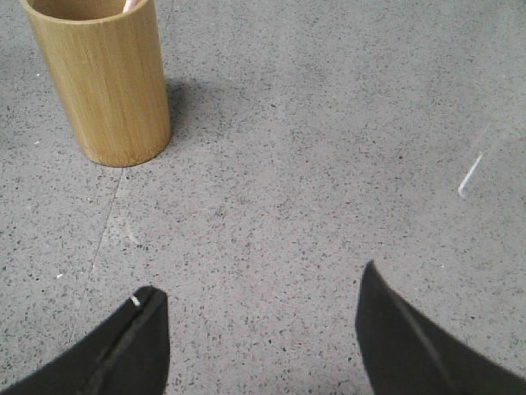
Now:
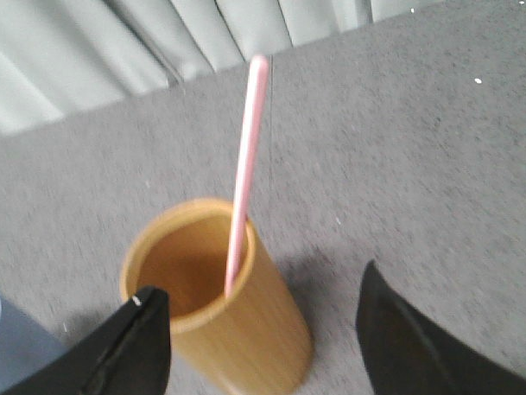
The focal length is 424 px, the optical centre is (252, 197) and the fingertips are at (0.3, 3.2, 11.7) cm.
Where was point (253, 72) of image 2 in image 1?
out of view
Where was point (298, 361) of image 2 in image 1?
[156, 132]
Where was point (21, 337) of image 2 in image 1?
out of view
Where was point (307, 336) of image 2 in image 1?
[168, 122]
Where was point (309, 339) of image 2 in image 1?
[169, 126]
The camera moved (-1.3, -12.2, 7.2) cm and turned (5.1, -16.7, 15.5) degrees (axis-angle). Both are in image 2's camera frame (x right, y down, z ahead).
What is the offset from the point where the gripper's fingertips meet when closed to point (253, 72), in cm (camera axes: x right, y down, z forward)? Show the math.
Same point in image 1: out of view, so can't triangulate
Depth ≈ 18.3 cm
Right of the camera = (x - centre x) × depth / focal length = (253 - 252) × 18.3 / 424 = 0.0 cm
Down from the camera = (y - centre y) × depth / focal length = (72 - 197) × 18.3 / 424 = -5.4 cm
Offset = (right, down, depth) - fingertips = (0.0, -5.4, 18.3) - (0.3, 3.2, 11.7) = (-0.3, -8.6, 6.6) cm
Between the fingers? no
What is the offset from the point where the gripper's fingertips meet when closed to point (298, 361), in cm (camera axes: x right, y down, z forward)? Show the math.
Same point in image 1: (156, 132)
Lens distortion: small
Without the rotation = (156, 132) rotated by (-5.1, 16.7, -15.5) degrees = (272, 182)
Disparity in y = 182 - 361 = -179 px
Pixels from centre = 182 - 197 = -15 px
Depth = (focal length × move down - pixels from centre × move ahead) / disparity = (424 × (-12.2) - (-15) × 7.2) / (-179) = (-5172.8 - (-108)) / (-179) = -5064.8 / (-179) = 28.3 cm
Right of the camera = (x - centre x) × depth / focal length = (298 - 252) × 28.3 / 424 = 3.1 cm
Down from the camera = (y - centre y) × depth / focal length = (361 - 197) × 28.3 / 424 = 10.9 cm
Offset = (right, down, depth) - fingertips = (3.1, 10.9, 28.3) - (0.3, 3.2, 11.7) = (2.8, 7.7, 16.6) cm
Between the fingers? no
